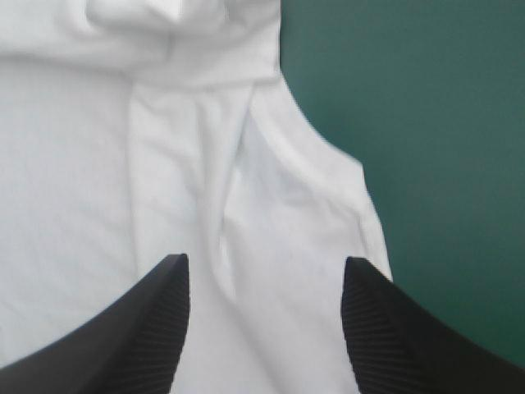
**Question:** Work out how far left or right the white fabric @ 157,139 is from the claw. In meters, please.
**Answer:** 0.063 meters to the left.

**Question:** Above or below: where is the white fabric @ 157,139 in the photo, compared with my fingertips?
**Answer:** Above.

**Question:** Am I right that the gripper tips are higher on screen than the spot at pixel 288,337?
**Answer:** Yes.

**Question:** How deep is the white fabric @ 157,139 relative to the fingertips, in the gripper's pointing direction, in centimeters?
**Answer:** 12.9 centimeters.

